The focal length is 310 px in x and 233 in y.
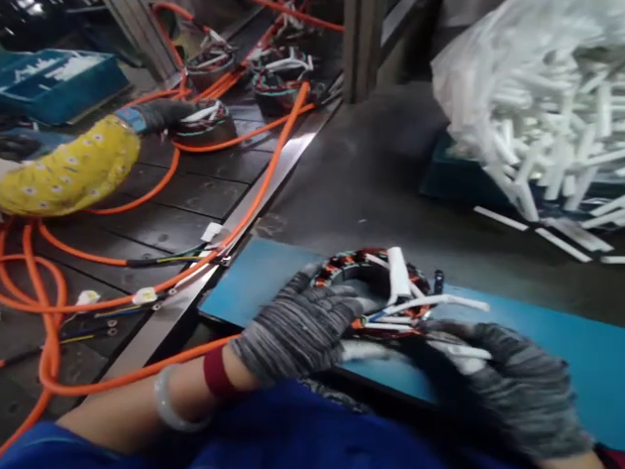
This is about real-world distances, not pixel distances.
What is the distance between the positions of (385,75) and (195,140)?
23.92 inches

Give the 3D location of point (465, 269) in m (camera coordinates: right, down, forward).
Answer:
(0.172, 0.055, 0.411)

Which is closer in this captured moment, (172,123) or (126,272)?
(126,272)

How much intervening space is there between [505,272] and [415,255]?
0.093 m

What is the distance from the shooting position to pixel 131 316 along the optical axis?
1.275 feet

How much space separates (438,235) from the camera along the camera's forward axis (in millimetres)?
455

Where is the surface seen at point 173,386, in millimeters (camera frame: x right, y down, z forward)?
(-125, 182, 260)

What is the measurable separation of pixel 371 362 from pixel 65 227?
1.897 feet

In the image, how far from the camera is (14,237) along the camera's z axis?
1.706 ft

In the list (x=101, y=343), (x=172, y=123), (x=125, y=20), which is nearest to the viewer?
(x=101, y=343)

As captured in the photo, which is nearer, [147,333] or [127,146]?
[147,333]

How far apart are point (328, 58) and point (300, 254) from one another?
0.617m

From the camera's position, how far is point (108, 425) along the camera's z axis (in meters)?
0.233

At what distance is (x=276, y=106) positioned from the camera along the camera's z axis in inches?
24.89

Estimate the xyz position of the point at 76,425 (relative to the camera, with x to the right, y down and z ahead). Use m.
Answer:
(-0.210, 0.227, 0.239)

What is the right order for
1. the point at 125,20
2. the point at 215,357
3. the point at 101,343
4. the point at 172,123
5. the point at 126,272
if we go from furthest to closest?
the point at 125,20 > the point at 172,123 > the point at 126,272 > the point at 101,343 > the point at 215,357

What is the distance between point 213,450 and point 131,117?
566 mm

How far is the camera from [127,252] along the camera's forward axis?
45.9 centimetres

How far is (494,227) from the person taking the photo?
18.21 inches

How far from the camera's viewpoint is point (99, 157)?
434 millimetres

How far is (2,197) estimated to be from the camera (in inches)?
15.10

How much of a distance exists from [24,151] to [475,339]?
94.9 centimetres

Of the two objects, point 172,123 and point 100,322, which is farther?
point 172,123
